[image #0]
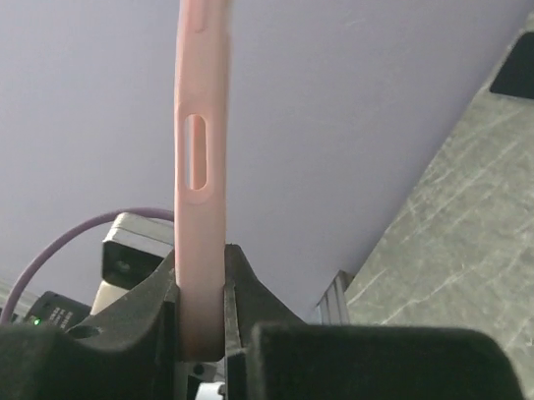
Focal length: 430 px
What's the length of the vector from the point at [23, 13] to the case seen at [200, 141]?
Approx. 24.0 inches.
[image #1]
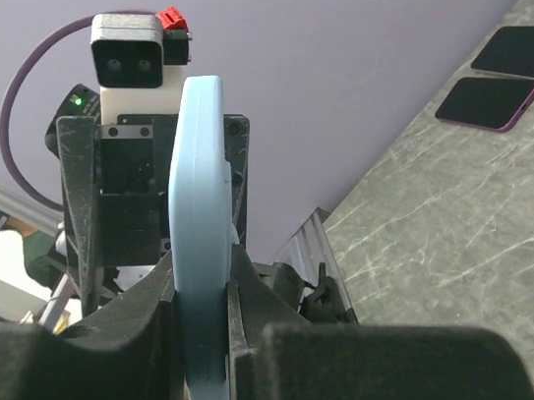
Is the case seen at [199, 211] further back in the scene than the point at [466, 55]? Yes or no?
No.
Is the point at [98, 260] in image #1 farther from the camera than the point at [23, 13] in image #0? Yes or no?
No.
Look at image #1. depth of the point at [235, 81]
Approx. 28.3 inches.
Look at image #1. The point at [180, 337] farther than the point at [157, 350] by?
Approx. 1.1 inches.
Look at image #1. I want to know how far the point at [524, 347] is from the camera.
Approx. 15.1 inches.
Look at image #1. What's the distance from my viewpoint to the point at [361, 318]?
Approx. 22.9 inches.
